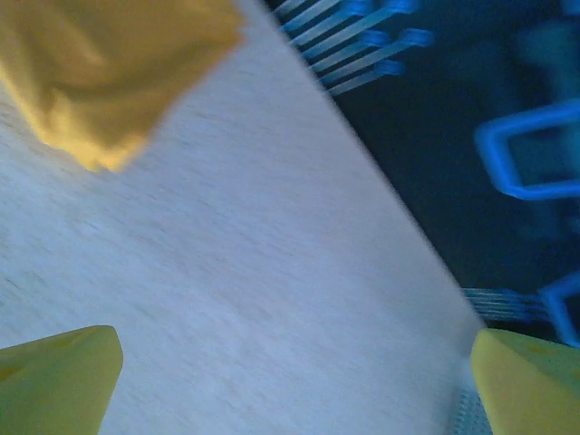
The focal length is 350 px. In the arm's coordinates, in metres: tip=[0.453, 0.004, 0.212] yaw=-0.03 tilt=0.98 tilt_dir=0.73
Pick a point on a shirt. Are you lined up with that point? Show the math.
Shirt: pixel (100, 72)
Spot straight below the gripper: (75, 297)
Gap right in the image: about -0.007 m, after correcting for the viewing angle (in raw pixels, the point is right of the landing spot)
Gap up in the image: about 0.139 m
Image right, in the arm's axes = (cos(yaw), sin(yaw)) = (cos(-0.03), sin(-0.03)) = (1.000, -0.030)
Image up, in the arm's axes = (-sin(yaw), cos(yaw)) = (0.030, 1.000)
Move = gap right * image right + gap up * image up = -0.007 * (1.000, -0.030) + 0.139 * (0.030, 1.000) = (-0.003, 0.139) m
Target = tip + move = (0.453, 0.004) + (-0.003, 0.139) = (0.450, 0.143) m
Distance to move = sqrt((-0.003)^2 + 0.139^2) = 0.139 m
Lined up (within 0.02 m)? 0.139 >= 0.02, so no
